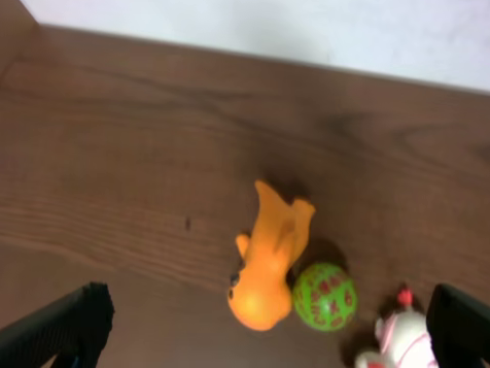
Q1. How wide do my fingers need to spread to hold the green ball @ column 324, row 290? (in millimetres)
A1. approximately 63 millimetres

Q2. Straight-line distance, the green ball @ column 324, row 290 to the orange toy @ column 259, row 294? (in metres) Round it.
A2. approximately 0.06 metres

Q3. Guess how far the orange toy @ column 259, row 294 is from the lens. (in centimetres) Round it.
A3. approximately 33 centimetres

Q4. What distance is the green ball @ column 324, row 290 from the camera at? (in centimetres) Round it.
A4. approximately 32 centimetres

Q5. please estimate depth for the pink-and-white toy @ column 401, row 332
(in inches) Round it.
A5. approximately 13 inches

